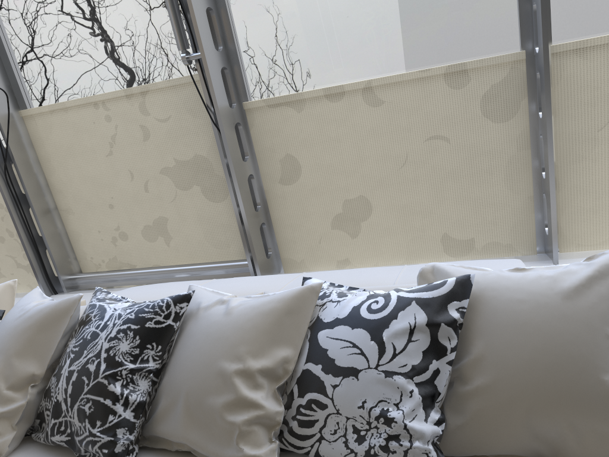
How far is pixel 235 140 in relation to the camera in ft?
9.27

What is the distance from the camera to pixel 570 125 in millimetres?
2509

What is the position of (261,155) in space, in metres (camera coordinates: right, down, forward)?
(-0.24, -0.41, 2.97)

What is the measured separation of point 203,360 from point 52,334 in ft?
2.03

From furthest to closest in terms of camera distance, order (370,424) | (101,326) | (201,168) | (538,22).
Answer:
(201,168)
(538,22)
(101,326)
(370,424)

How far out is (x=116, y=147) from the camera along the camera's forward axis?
3185 millimetres

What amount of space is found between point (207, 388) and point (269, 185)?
170 cm

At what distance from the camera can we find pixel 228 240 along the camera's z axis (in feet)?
10.6

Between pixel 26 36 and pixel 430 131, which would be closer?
pixel 430 131

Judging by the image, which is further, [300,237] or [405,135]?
[300,237]

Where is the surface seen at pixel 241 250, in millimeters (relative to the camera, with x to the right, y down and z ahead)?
(-386, 134, 3244)

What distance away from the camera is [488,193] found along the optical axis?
2.73m

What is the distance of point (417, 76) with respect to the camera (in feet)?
8.49

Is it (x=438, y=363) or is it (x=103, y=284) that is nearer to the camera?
(x=438, y=363)

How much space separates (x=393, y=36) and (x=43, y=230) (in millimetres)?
2455

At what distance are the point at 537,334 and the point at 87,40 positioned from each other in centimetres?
286

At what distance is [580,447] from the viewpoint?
125 centimetres

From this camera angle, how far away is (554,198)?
2418 mm

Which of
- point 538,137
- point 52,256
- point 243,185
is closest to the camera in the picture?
point 538,137

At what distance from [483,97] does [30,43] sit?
2615 mm

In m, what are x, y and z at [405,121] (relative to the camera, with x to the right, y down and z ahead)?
(0.52, -0.55, 2.70)

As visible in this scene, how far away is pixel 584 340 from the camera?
128 cm

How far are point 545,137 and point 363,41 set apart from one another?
3.26 feet
